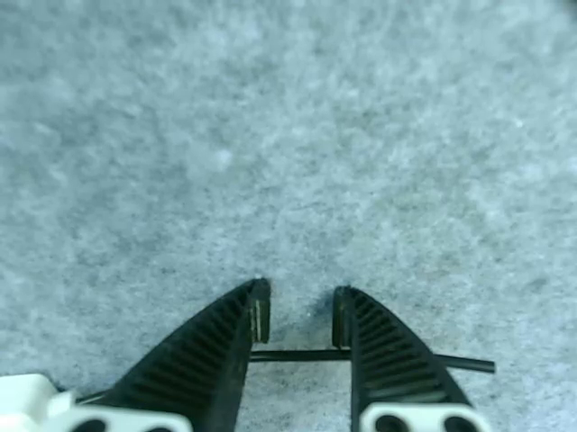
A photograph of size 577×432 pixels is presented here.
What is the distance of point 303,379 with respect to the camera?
0.139 m

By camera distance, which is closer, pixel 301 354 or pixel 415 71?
pixel 415 71

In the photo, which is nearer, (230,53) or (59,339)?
(230,53)

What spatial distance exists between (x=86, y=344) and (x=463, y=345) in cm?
12.0

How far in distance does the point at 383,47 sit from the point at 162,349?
3.13 inches

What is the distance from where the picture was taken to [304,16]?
0.263ft

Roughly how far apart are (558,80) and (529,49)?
1.1cm

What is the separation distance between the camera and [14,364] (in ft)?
0.430

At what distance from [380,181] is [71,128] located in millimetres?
72

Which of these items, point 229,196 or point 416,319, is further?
point 416,319

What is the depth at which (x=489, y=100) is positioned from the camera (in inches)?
3.54

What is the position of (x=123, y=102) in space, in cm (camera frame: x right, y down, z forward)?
(-3.8, -2.5, 8.8)

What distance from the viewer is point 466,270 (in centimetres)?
11.6

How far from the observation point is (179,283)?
0.377 ft

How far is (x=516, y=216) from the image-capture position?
10.6cm

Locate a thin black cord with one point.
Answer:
[297, 355]

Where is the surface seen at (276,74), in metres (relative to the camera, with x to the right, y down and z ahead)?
(-0.005, -0.030, 0.086)

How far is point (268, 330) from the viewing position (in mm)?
113
